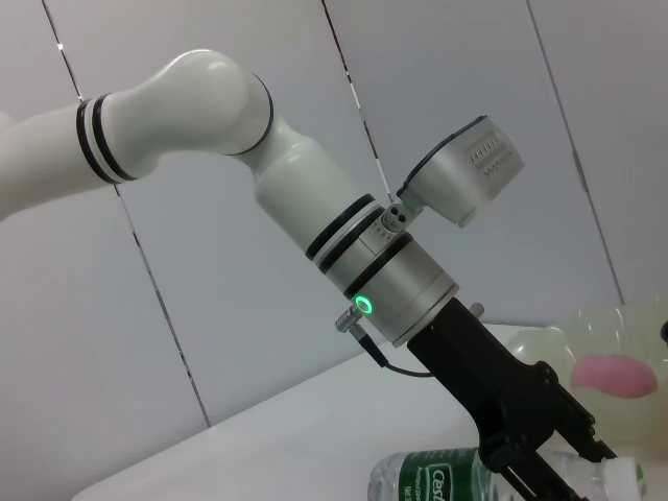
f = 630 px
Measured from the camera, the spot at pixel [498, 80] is 748 millimeters away.
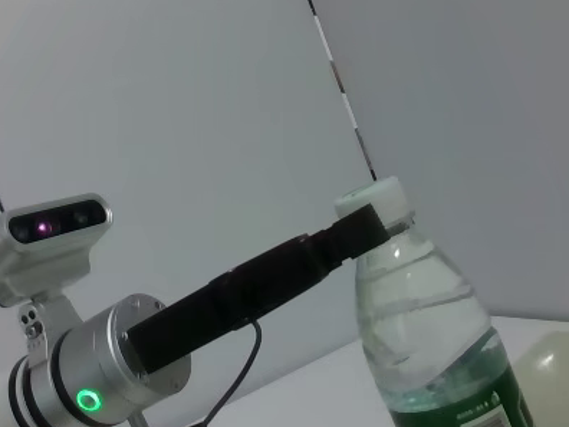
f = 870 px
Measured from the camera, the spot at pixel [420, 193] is 950 millimeters away.
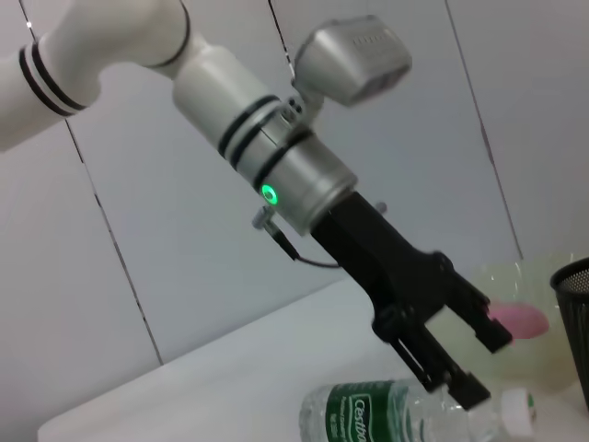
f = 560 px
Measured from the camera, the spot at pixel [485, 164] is 723 millimeters away.
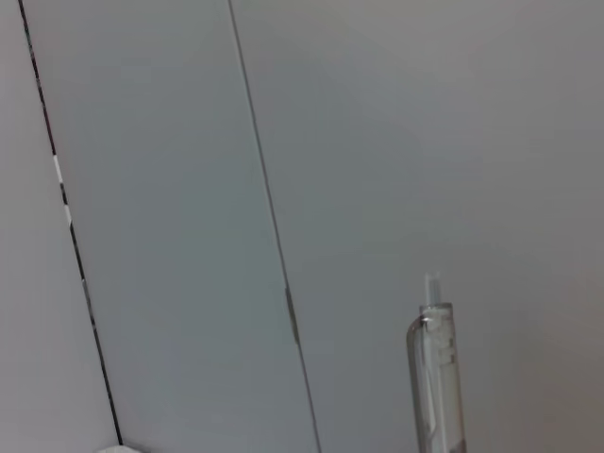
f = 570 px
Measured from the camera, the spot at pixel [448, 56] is 352 millimeters away.
